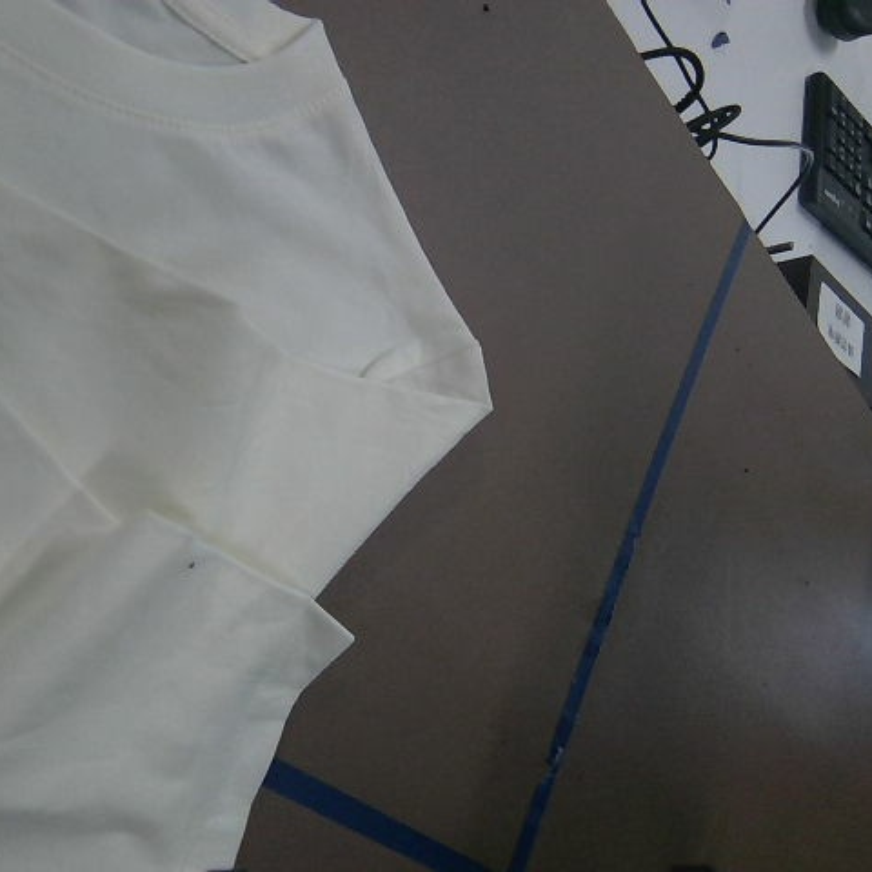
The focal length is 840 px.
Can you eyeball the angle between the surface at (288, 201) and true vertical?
89°
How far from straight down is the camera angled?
42°
